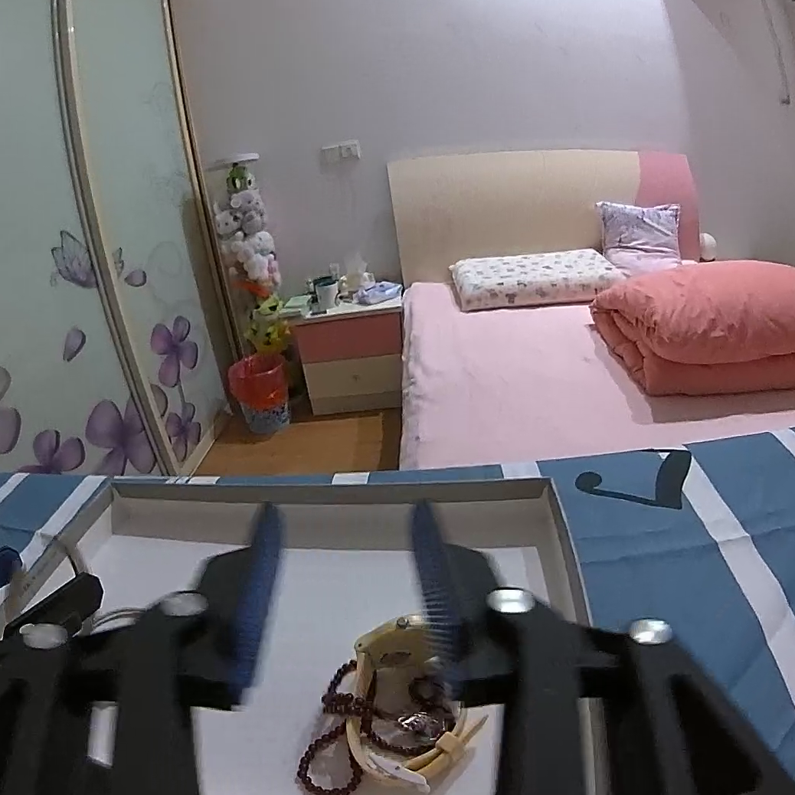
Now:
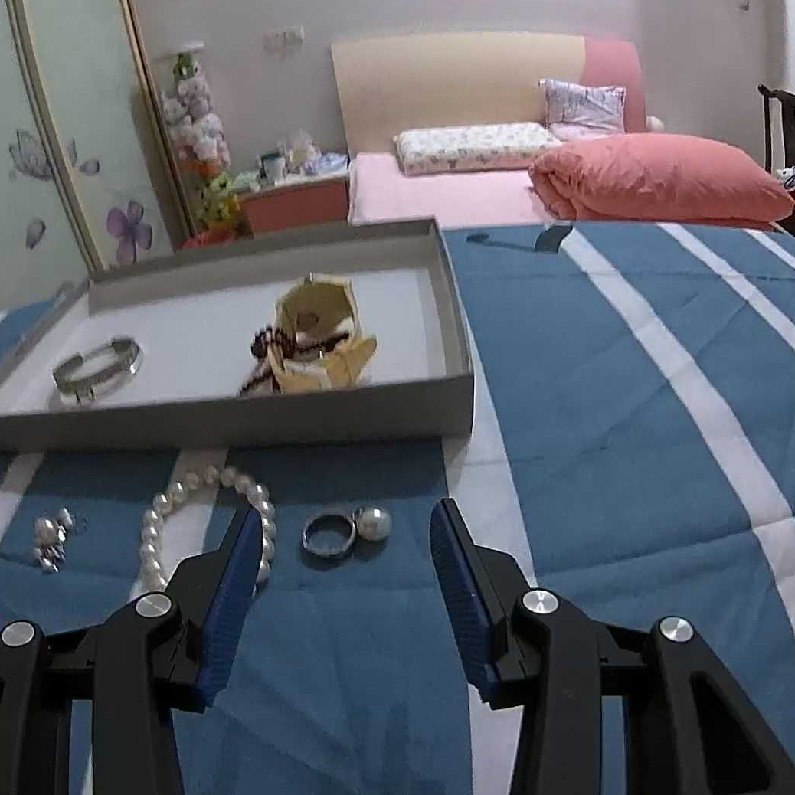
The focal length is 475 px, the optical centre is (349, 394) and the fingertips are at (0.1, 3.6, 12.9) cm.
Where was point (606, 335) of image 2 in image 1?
[742, 651]
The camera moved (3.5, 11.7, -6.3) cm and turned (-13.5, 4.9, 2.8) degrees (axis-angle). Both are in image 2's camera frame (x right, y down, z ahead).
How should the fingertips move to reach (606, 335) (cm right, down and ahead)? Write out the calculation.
Same point in image 1: (742, 651)
Lens distortion: too large to triangulate
Depth ≈ 25.1 cm
Right of the camera ≈ 15.3 cm
Down from the camera ≈ -3.5 cm
Offset = (right, down, depth) − fingertips = (15.3, -3.5, 25.1) − (0.1, 3.6, 12.9) = (15.2, -7.1, 12.2) cm
Is that point where the fingertips would close? no
